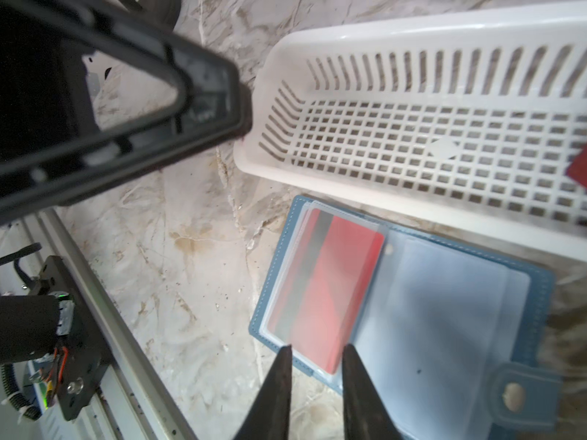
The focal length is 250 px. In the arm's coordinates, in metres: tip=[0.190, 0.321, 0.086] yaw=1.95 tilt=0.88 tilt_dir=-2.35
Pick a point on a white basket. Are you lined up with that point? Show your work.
White basket: at (506, 80)
Where the gripper would land if lowered straight down: (359, 339)
Gap right in the picture ~ 0.101 m
Gap up in the picture ~ 0.141 m
Picture right, in the arm's axes = (cos(yaw), sin(yaw)) = (cos(1.95), sin(1.95)) = (-0.370, 0.929)
Picture up, in the arm's axes = (-sin(yaw), cos(yaw)) = (-0.929, -0.370)
Move = gap right * picture right + gap up * picture up = 0.101 * (-0.370, 0.929) + 0.141 * (-0.929, -0.370) = (-0.168, 0.042) m
Goal = tip + move = (0.190, 0.321) + (-0.168, 0.042) = (0.022, 0.363) m
Distance to move = sqrt((-0.168)**2 + 0.042**2) = 0.173 m
Lined up (within 0.02 m)? 0.173 >= 0.02, so no
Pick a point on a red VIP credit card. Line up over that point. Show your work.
Red VIP credit card: at (328, 278)
Where the gripper would land if lowered straight down: (359, 339)
Gap right in the picture ~ -0.017 m
Gap up in the picture ~ 0.034 m
Picture right, in the arm's axes = (cos(yaw), sin(yaw)) = (cos(1.95), sin(1.95)) = (-0.370, 0.929)
Picture up, in the arm's axes = (-sin(yaw), cos(yaw)) = (-0.929, -0.370)
Move = gap right * picture right + gap up * picture up = -0.017 * (-0.370, 0.929) + 0.034 * (-0.929, -0.370) = (-0.025, -0.028) m
Goal = tip + move = (0.190, 0.321) + (-0.025, -0.028) = (0.165, 0.293) m
Distance to move = sqrt((-0.025)**2 + (-0.028)**2) = 0.038 m
Lined up already (within 0.02 m)? 0.038 >= 0.02, so no
